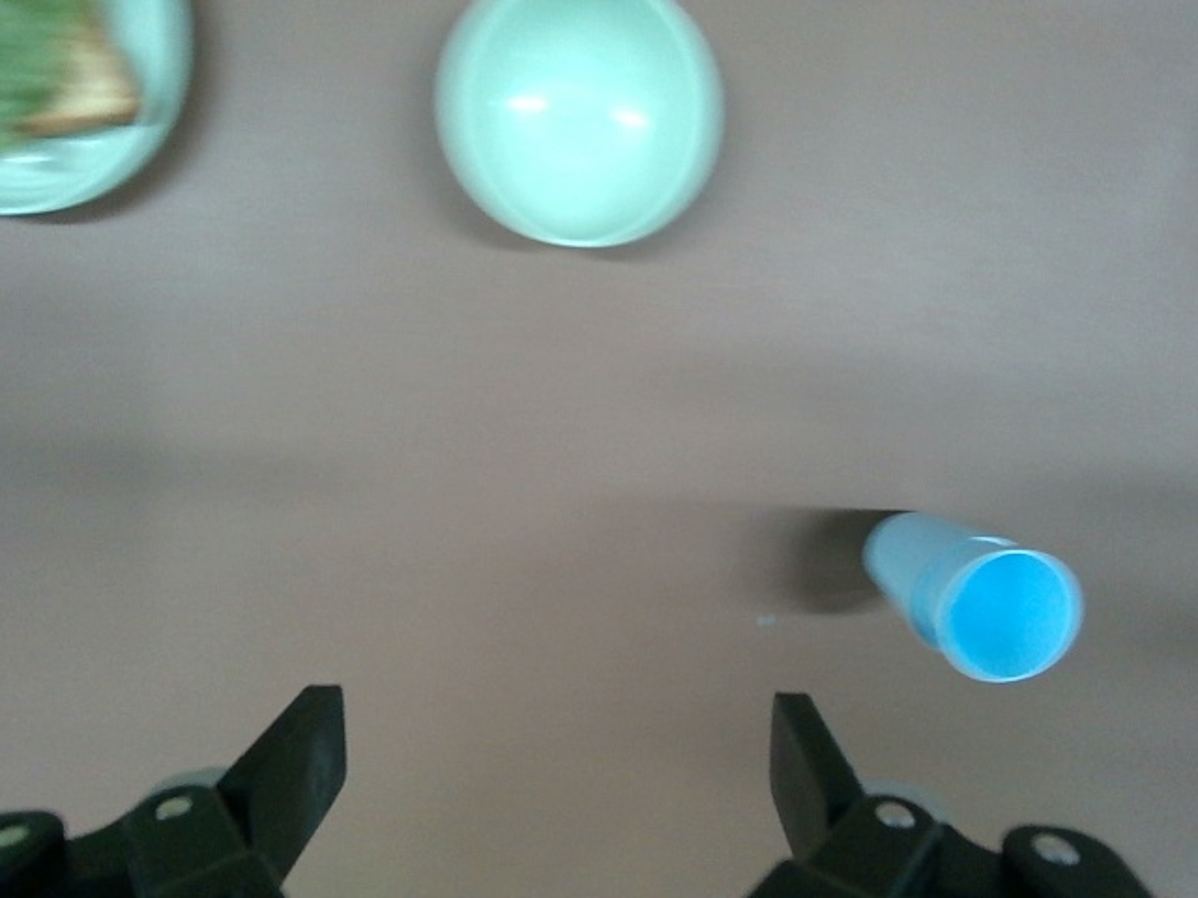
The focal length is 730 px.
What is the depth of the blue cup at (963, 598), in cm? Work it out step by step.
True span ≈ 12.7 cm
Endpoints: (865, 561), (1073, 640)
Span in pixels = √((1073 - 865)² + (640 - 561)²) = 222 px
Depth = focal length × true span / span in pixels = 730 × 12.7 / 222 = 41.8 cm
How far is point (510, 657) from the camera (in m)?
0.492
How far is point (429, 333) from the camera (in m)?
0.436
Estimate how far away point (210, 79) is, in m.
0.392
